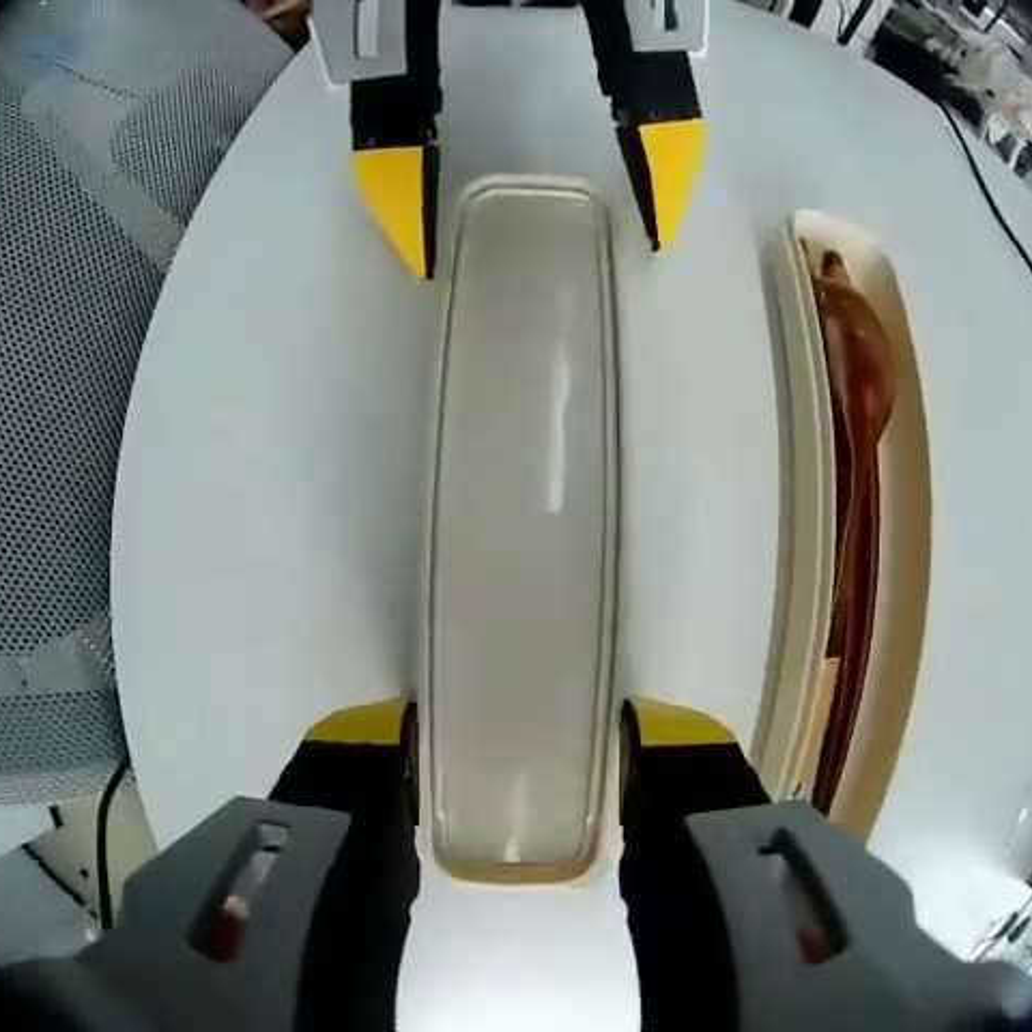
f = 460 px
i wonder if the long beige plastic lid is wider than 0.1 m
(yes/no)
no
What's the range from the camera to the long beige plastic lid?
around 0.125 m
